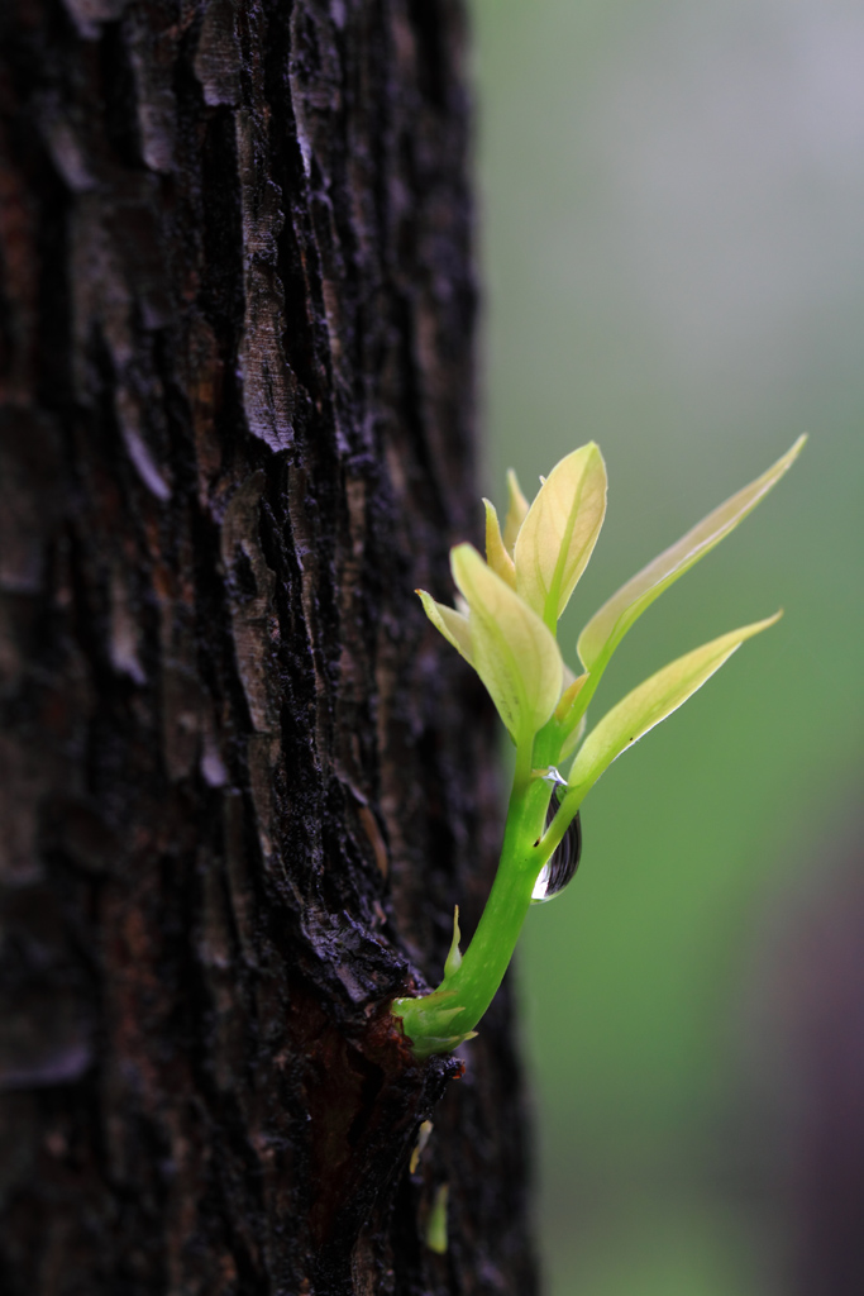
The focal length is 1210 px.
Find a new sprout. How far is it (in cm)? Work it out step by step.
Pixel: (553, 696)
Endpoints: (449, 1048), (595, 447)
Size in pixels = sqrt((595 - 449)^2 + (1048 - 447)^2) = 618 px
Physical size ≈ 4.0 cm
Distance from the camera = focal length * physical size / size in pixels = 1210 * 4.0 / 618 = 7.8 cm
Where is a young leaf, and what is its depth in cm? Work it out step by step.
Pixel: (672, 567)
Endpoints: (580, 654), (805, 439)
Size in pixels = sqrt((805 - 580)^2 + (654 - 439)^2) = 311 px
Physical size ≈ 2.1 cm
Distance from the camera = focal length * physical size / size in pixels = 1210 * 2.1 / 311 = 8.2 cm
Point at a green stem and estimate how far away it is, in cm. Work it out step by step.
Pixel: (493, 927)
Endpoints: (424, 1057), (548, 785)
Size in pixels = sqrt((548 - 424)^2 + (1057 - 785)^2) = 299 px
Physical size ≈ 1.9 cm
Distance from the camera = focal length * physical size / size in pixels = 1210 * 1.9 / 299 = 7.7 cm
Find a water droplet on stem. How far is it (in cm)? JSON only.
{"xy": [558, 859], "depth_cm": 8.3}
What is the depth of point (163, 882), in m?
0.073
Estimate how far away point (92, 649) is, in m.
0.070
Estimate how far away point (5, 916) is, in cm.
6.6
